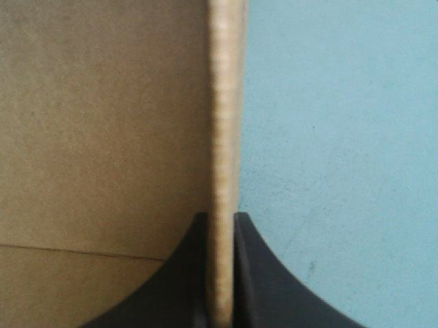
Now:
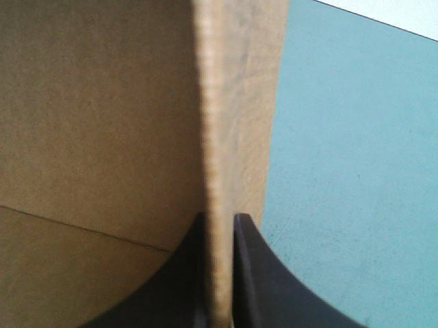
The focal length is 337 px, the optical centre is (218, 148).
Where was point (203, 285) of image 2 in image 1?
on the gripper
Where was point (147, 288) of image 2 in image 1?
on the gripper
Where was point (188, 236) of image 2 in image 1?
on the gripper
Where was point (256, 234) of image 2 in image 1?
on the gripper
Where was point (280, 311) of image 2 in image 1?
on the gripper
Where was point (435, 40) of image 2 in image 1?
out of view
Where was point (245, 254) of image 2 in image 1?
on the gripper
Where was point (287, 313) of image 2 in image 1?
on the gripper
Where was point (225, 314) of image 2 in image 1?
moved
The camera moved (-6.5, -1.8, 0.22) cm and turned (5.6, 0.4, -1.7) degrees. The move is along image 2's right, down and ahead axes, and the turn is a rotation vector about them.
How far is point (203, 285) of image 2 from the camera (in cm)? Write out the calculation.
Same point in image 1: it moves with the camera, so can't triangulate
Depth ~ 7.5 cm
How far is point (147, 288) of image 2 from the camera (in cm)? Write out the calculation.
Same point in image 1: it moves with the camera, so can't triangulate
Depth ~ 7.3 cm
